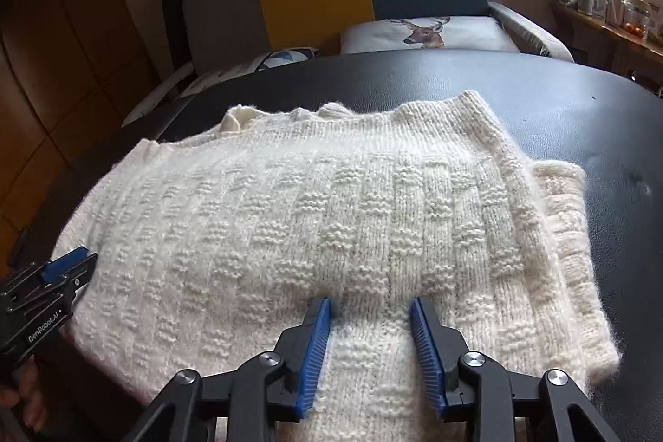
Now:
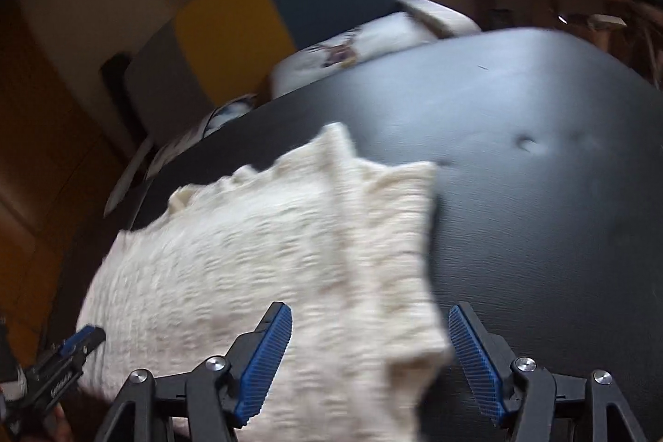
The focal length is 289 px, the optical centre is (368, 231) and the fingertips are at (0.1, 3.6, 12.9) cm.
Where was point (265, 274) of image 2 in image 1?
[407, 239]
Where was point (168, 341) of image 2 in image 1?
[208, 299]
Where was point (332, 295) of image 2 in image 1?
[512, 285]
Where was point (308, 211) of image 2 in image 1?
[461, 173]
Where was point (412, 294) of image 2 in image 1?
[592, 299]
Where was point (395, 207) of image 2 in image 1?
[563, 201]
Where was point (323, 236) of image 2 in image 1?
[493, 208]
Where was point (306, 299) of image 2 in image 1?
[473, 285]
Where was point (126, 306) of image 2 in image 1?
[137, 228]
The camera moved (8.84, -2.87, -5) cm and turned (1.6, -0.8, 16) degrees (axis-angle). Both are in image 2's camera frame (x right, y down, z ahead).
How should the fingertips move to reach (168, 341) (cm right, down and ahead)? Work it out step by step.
In image 1: (208, 299)
Lens distortion: too large to triangulate
Depth ≈ 16.1 cm
Right of the camera ≈ -14.6 cm
Down from the camera ≈ 8.1 cm
Offset = (right, down, depth) - fingertips = (-14.6, 8.1, 16.1) - (0.1, 3.6, 12.9) = (-14.7, 4.5, 3.2) cm
Between the fingers? no
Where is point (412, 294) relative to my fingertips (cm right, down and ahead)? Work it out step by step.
In image 1: (592, 299)
Lens distortion: too large to triangulate
Depth ≈ 14.2 cm
Right of the camera = (x - centre x) · depth / focal length = (412 - 368) · 14.2 / 289 = 2.2 cm
Down from the camera = (y - centre y) · depth / focal length = (294 - 231) · 14.2 / 289 = 3.1 cm
Offset = (right, down, depth) - fingertips = (2.2, 3.1, 14.2) - (0.1, 3.6, 12.9) = (2.1, -0.5, 1.3) cm
Between the fingers? maybe
